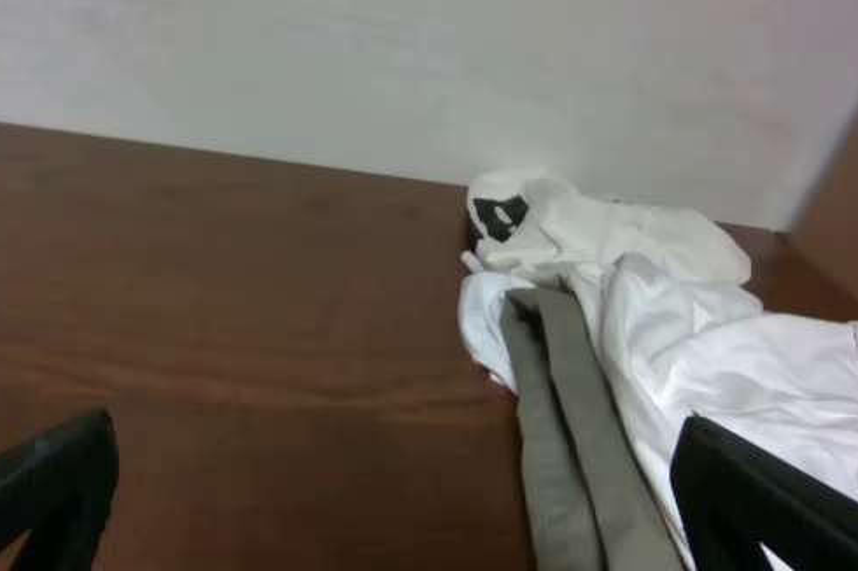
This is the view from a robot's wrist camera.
Q1. How much further along its pointing direction must the tool tip go to reach the level of the grey-beige garment at column 571, row 431?
A1. 0.145 metres

Q2. Sideways adjustment for the grey-beige garment at column 571, row 431?
A2. right: 0.086 metres

Q3. How much left-right adjustment before the fingers are lined up with the white cloth at column 802, row 380?
A3. right: 0.230 metres

Q4. Along the approach vector, what's the offset from the TCP to the white cloth at column 802, row 380?
A4. 0.190 metres

